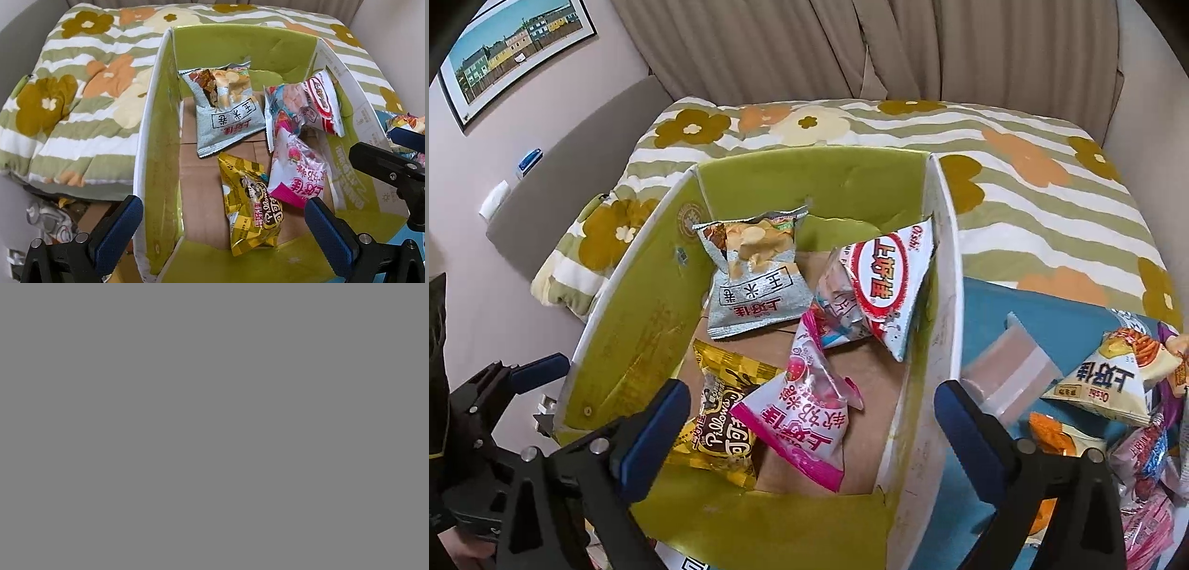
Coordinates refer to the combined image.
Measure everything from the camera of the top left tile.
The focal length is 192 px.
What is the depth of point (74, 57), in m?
0.570
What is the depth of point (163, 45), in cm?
21.4
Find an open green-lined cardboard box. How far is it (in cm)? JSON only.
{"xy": [159, 127], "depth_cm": 18.6}
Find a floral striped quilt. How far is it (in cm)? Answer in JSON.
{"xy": [69, 109], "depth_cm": 52.5}
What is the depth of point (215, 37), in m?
0.259
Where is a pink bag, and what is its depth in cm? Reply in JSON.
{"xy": [296, 177], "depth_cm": 21.5}
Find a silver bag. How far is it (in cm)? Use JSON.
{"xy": [228, 109], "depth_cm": 24.9}
